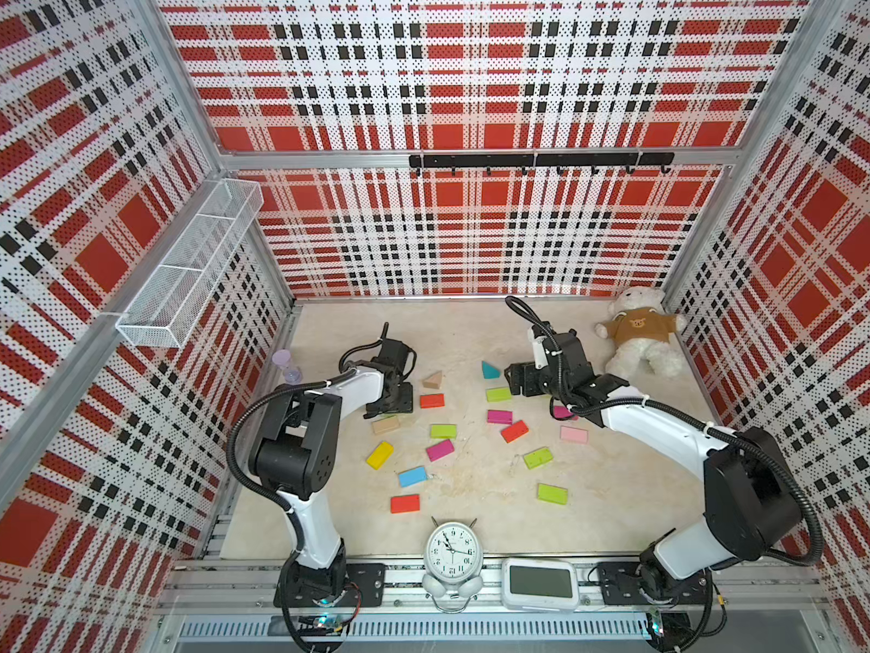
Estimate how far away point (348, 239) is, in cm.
112.1
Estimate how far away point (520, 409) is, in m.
0.991
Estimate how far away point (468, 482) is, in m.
0.882
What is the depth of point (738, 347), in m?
0.958
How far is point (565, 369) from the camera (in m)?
0.682
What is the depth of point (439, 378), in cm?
103.8
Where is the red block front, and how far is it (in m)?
(404, 504), 0.848 m
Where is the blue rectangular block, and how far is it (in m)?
(416, 475), 0.884 m
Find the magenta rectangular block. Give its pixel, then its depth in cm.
(436, 452), 91.9 cm
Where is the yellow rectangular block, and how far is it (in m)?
(384, 451), 0.916 m
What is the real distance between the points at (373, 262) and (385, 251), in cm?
5.8
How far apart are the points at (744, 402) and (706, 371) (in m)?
0.152
